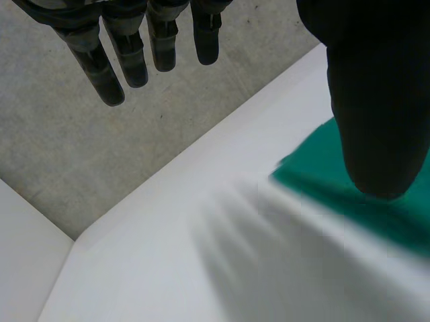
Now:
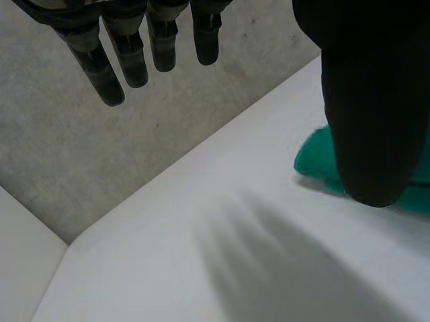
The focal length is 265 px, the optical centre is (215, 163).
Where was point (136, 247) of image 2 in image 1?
[147, 235]
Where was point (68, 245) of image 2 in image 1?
[73, 240]
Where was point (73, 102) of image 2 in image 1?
[75, 93]
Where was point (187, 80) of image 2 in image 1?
[191, 68]
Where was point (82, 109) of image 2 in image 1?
[84, 100]
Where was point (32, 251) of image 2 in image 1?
[38, 246]
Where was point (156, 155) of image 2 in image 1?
[161, 147]
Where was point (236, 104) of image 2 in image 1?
[241, 93]
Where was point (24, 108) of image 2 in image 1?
[25, 100]
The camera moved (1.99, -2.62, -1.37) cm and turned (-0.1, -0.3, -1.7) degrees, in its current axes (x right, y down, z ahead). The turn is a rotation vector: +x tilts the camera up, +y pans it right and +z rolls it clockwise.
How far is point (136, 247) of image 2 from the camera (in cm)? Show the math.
Match in image 1: (147, 235)
Lens distortion: small
With the camera's turn undone = (147, 235) rotated by (0.1, 0.3, 1.7) degrees = (146, 232)
Disparity in y = 232 − 247 = -15 px
Pixels from centre = 232 − 163 = 69 px
Depth = (focal length × move down − pixels from centre × move ahead) / disparity = (265 × (-2.62) − 69 × (-1.37)) / (-15) = (-694.3 − (-94.53)) / (-15) = -599.77 / (-15) = 40.0 cm
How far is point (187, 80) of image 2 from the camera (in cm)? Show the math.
Match in image 1: (191, 68)
Lens distortion: small
With the camera's turn undone = (191, 68) rotated by (0.1, 0.3, 1.7) degrees = (195, 67)
Disparity in y = 67 − 80 = -13 px
Pixels from centre = 67 − 163 = -96 px
Depth = (focal length × move down − pixels from centre × move ahead) / disparity = (265 × (-2.62) − (-96) × (-1.37)) / (-13) = (-694.3 − 131.52) / (-13) = -825.82 / (-13) = 63.5 cm
